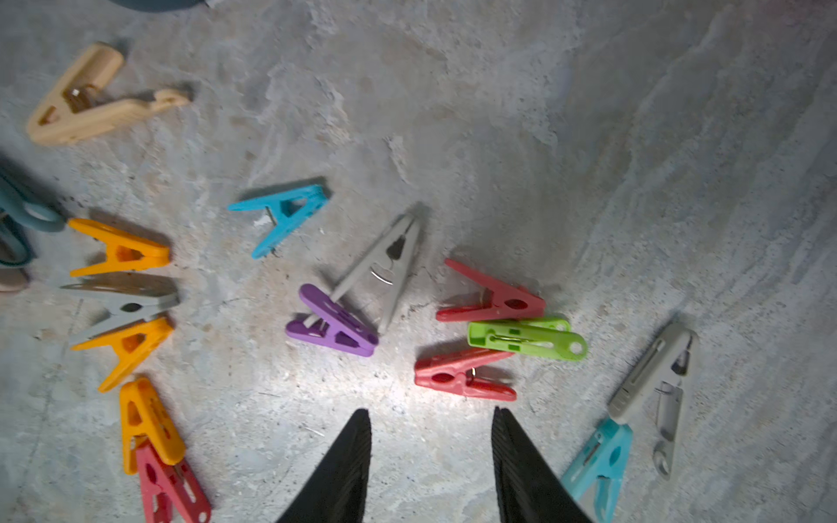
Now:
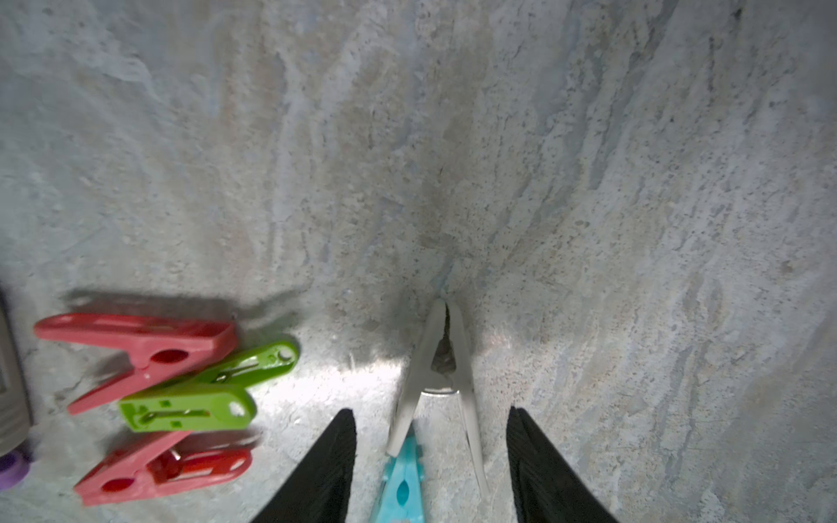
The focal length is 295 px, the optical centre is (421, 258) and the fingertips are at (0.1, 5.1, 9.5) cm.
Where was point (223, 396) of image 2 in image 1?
[568, 336]
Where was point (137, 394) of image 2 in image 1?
[484, 321]
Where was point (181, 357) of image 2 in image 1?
[521, 306]
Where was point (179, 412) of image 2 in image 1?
[522, 340]
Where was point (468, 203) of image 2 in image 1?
[709, 267]
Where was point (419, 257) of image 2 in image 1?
[667, 292]
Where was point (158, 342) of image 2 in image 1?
[514, 293]
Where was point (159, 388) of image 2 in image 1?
[502, 322]
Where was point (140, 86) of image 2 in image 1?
[549, 147]
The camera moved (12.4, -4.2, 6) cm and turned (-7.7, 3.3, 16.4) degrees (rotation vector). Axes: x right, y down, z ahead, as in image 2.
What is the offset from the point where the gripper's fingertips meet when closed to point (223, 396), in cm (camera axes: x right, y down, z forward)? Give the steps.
Same point in image 1: (568, 336)
Lens distortion: small
Corrected for the turn = (568, 336) rotated by (7.7, -3.3, -16.4) degrees = (555, 254)
Shift in x = 555 - 223 = 332 px
Pixels from centre = 555 - 421 = 134 px
Depth = (focal length · move right - pixels from centre · move ahead) / shift = (295 · 12.4 - 134 · 6) / 332 = (3658 - 804) / 332 = 2854 / 332 = 8.6 cm
Right of the camera ≈ -5.8 cm
Down from the camera ≈ 3.8 cm
Offset = (right, down, depth) - fingertips = (-5.8, 3.8, 8.6) - (0.1, 5.1, 9.5) = (-5.9, -1.3, -0.9) cm
Between the fingers? no
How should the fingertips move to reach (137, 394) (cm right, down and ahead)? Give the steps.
Same point in image 1: (484, 321)
Lens distortion: small
Corrected for the turn = (484, 321) rotated by (7.7, -3.3, -16.4) degrees = (475, 263)
Shift in x = 475 - 137 = 338 px
Pixels from centre = 475 - 421 = 54 px
Depth = (focal length · move right - pixels from centre · move ahead) / shift = (295 · 12.4 - 54 · 6) / 338 = (3658 - 324) / 338 = 3334 / 338 = 9.9 cm
Right of the camera ≈ -9.6 cm
Down from the camera ≈ 4.2 cm
Offset = (right, down, depth) - fingertips = (-9.6, 4.2, 9.9) - (0.1, 5.1, 9.5) = (-9.7, -0.9, 0.4) cm
Between the fingers? no
